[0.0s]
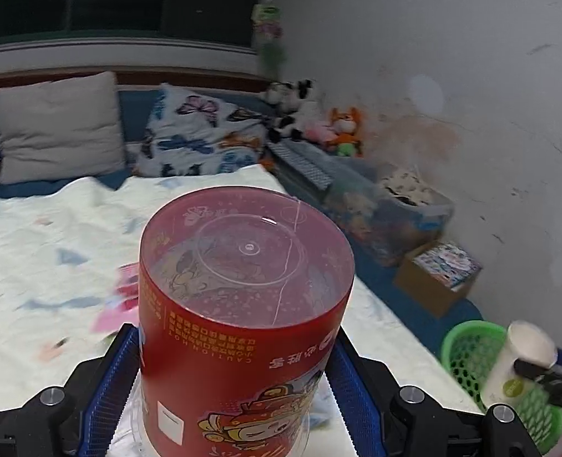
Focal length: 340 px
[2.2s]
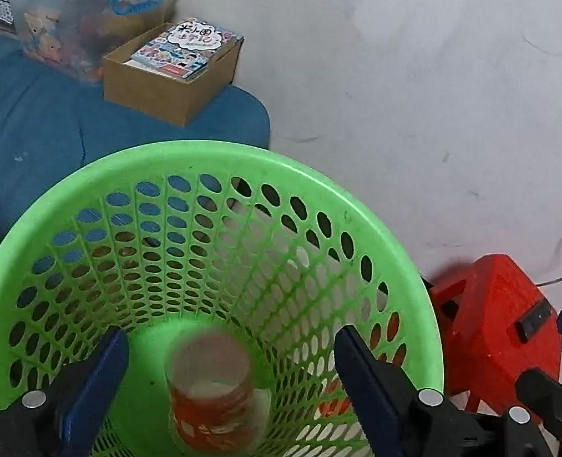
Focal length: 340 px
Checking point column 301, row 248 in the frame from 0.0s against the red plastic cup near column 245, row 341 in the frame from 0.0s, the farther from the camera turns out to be point column 301, row 248 in the frame from 0.0s.
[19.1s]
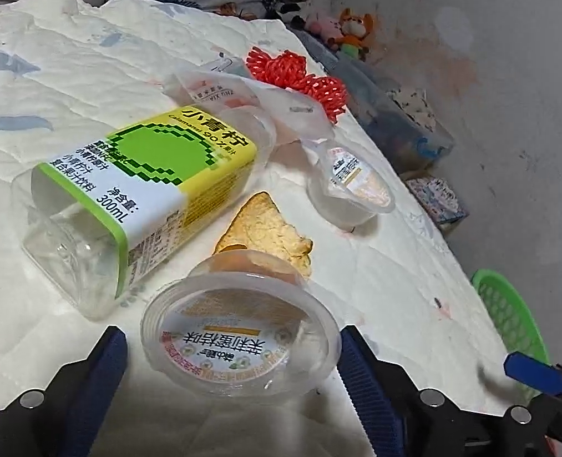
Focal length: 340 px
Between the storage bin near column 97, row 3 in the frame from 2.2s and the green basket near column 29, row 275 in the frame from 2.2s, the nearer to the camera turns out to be the green basket.
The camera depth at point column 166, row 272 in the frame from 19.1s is 15.0 centimeters.
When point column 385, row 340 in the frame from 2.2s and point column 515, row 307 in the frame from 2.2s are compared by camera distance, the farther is point column 515, row 307 in the frame from 2.2s.
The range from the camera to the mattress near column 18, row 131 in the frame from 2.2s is 50.9 centimeters.
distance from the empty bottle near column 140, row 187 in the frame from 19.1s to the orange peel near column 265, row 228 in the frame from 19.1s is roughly 7.7 centimeters
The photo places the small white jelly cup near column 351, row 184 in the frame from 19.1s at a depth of 23.5 centimeters.
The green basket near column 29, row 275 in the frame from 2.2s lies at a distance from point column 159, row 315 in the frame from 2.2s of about 21.1 centimeters.
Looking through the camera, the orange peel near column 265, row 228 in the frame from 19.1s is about 17.6 centimeters away.
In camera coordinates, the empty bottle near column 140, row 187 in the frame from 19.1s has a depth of 11.4 centimeters.
